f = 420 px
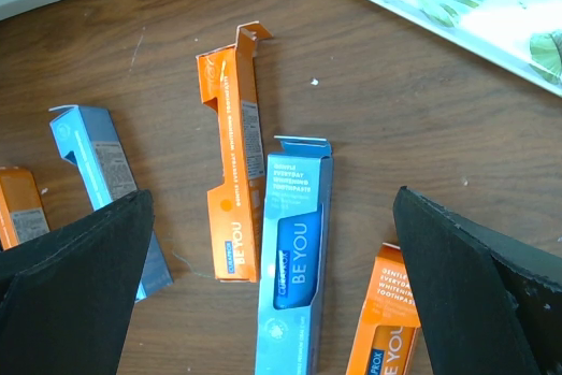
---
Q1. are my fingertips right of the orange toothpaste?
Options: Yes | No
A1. Yes

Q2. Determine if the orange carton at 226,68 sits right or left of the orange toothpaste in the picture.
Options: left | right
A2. right

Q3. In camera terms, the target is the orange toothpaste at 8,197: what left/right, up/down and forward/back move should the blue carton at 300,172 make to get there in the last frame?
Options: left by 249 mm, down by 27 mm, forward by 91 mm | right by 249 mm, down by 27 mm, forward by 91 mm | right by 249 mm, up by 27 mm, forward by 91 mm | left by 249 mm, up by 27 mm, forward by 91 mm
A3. left by 249 mm, down by 27 mm, forward by 91 mm

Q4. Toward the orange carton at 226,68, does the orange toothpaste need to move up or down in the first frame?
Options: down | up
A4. up

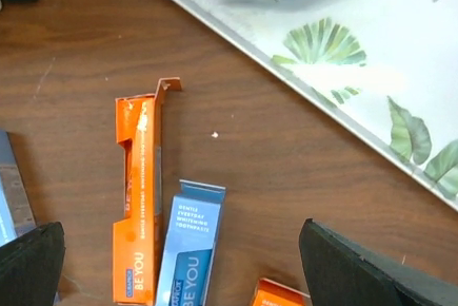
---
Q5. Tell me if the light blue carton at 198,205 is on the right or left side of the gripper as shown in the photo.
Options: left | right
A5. right

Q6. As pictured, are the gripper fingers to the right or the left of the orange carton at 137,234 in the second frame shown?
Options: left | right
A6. right

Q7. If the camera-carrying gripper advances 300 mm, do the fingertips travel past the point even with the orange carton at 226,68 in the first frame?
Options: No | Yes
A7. Yes

